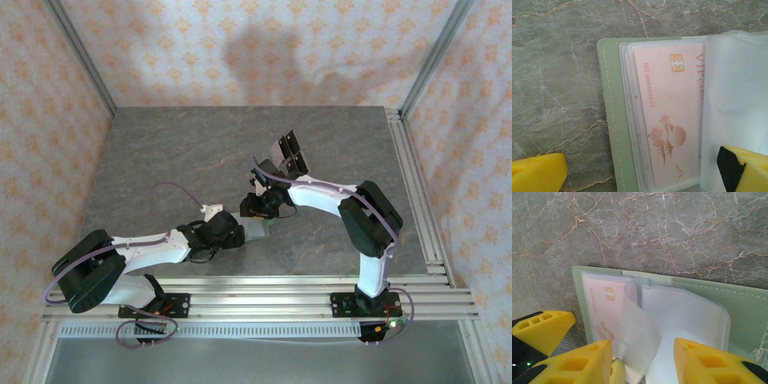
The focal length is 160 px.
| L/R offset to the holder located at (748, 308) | 0.061 meters to the right. |
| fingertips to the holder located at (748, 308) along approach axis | 0.006 meters. |
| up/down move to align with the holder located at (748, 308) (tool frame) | 0.023 meters up. |
